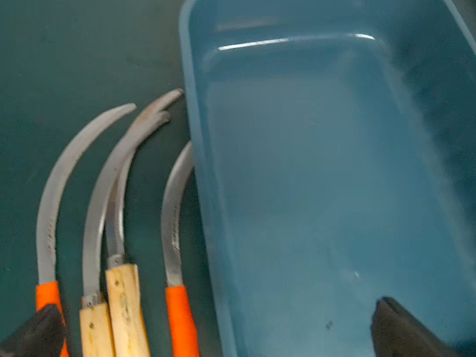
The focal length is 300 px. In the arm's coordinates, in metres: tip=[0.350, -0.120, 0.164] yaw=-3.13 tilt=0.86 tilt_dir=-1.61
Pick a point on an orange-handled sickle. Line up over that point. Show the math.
Orange-handled sickle: pixel (189, 341)
Spot straight below the gripper: (197, 305)
Offset right in the image ≈ -0.005 m
Offset up in the image ≈ -0.023 m
Image right, in the arm's axes = (cos(yaw), sin(yaw)) = (cos(-3.13), sin(-3.13)) = (-1.000, -0.012)
Image up, in the arm's axes = (-sin(yaw), cos(yaw)) = (0.012, -1.000)
Move = offset right × image right + offset up × image up = -0.005 × (-1.000, -0.012) + (-0.023) × (0.012, -1.000) = (0.005, 0.023) m
Goal = tip + move = (0.350, -0.120) + (0.005, 0.023) = (0.355, -0.097) m
Length of the move = √(0.005² + 0.023²) = 0.024 m
Lined up before moving (within 0.02 m)? 0.024 ≥ 0.02, so no
